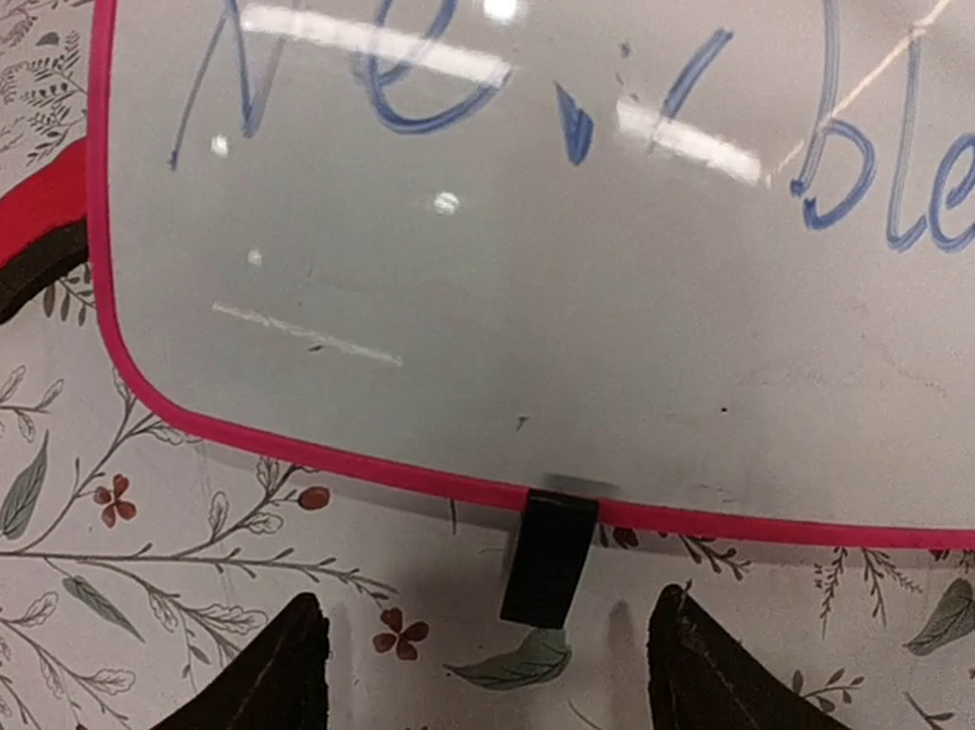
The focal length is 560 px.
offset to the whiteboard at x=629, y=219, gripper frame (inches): right: 0.9, up: 2.6, forward: 0.9
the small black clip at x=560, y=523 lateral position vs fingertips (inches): right: 0.5
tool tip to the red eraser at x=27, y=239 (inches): 6.6
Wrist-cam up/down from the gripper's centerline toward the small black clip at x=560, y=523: up
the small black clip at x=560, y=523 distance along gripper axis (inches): 0.3
